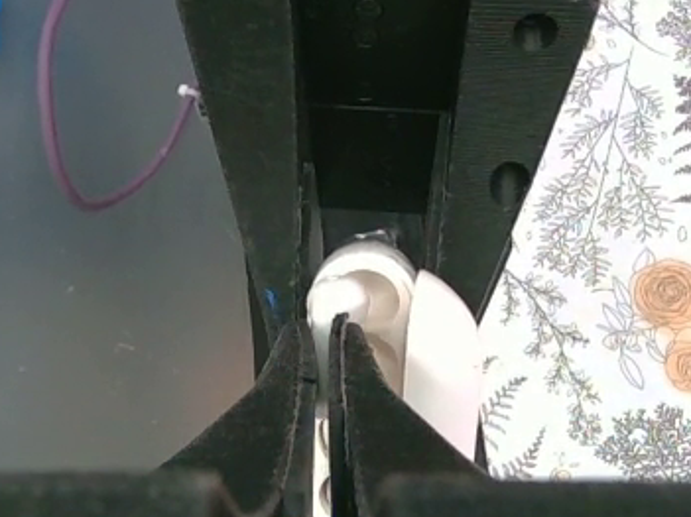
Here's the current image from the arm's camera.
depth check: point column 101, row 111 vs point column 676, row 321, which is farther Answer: Point column 101, row 111
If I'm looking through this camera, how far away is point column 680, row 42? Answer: 47.2 cm
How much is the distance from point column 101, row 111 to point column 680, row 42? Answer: 40.8 cm
